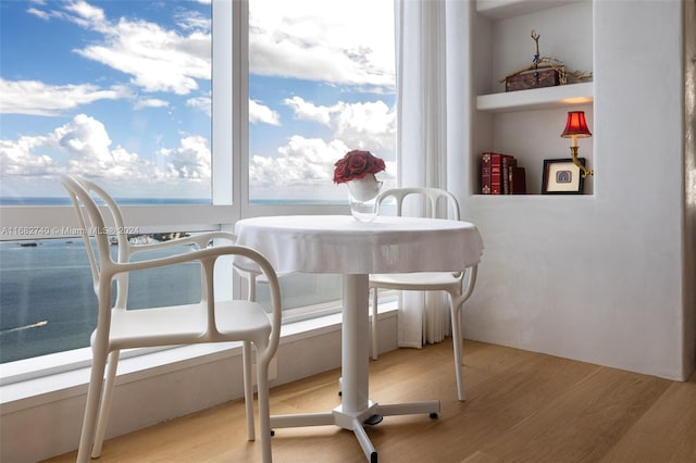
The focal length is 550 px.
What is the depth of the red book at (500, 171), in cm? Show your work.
Opposite edges: (502, 154), (497, 194)
Actual size ≈ 24.8 cm
Size in pixels = √((502 - 497)² + (194 - 154)²) = 40 px
Depth = focal length · actual size / size in pixels = 550 · 24.8 / 40 = 341.0 cm
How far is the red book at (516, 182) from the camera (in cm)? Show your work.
Opposite edges: (517, 166), (518, 194)
Actual size ≈ 17.3 cm
Size in pixels = √((518 - 517)² + (194 - 166)²) = 28 px
Depth = focal length · actual size / size in pixels = 550 · 17.3 / 28 = 339.8 cm
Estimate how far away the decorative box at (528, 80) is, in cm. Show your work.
Opposite edges: (503, 82), (560, 75)
Actual size ≈ 34.0 cm
Size in pixels = √((560 - 503)² + (82 - 75)²) = 57 px
Depth = focal length · actual size / size in pixels = 550 · 34.0 / 57 = 328.1 cm
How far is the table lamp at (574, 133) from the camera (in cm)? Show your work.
Opposite edges: (568, 111), (589, 176)
Actual size ≈ 37.7 cm
Size in pixels = √((589 - 568)² + (176 - 111)²) = 68 px
Depth = focal length · actual size / size in pixels = 550 · 37.7 / 68 = 304.9 cm
